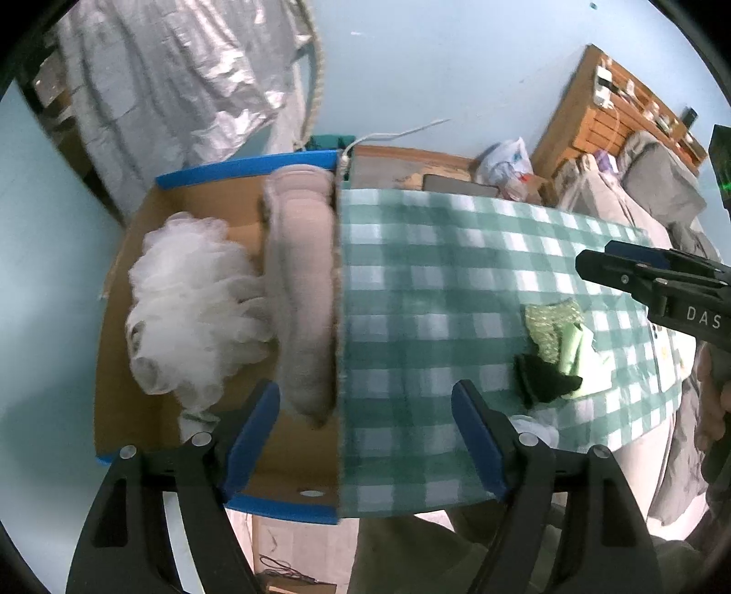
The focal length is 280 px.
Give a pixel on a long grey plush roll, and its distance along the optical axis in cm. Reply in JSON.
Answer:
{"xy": [302, 293], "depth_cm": 18.3}

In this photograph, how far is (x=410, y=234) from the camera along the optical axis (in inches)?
13.17

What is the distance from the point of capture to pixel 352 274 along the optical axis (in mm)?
314

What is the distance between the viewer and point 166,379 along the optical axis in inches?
7.67

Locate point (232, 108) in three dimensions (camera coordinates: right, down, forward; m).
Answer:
(-0.238, -0.360, 0.372)

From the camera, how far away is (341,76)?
2.851 ft

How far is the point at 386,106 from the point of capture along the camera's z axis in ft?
3.36

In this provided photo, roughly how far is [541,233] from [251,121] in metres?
0.53

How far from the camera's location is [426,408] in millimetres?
264

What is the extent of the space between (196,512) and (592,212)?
4.056 feet

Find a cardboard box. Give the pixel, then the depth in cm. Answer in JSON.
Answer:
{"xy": [247, 167], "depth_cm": 24.3}

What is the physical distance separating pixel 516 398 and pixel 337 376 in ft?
0.72

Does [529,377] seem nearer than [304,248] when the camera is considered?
No

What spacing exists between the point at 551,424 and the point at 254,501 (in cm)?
31.6

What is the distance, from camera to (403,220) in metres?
0.34

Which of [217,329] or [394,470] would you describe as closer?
[217,329]

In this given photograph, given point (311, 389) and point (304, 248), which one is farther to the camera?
point (304, 248)

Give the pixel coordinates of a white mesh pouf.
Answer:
(192, 311)

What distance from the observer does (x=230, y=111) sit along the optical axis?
0.38 meters

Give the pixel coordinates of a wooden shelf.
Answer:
(608, 114)

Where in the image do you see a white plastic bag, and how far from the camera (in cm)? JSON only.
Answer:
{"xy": [507, 160], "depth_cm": 103.3}

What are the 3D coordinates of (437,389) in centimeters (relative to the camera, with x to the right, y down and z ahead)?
(7.6, 8.5, 27.0)
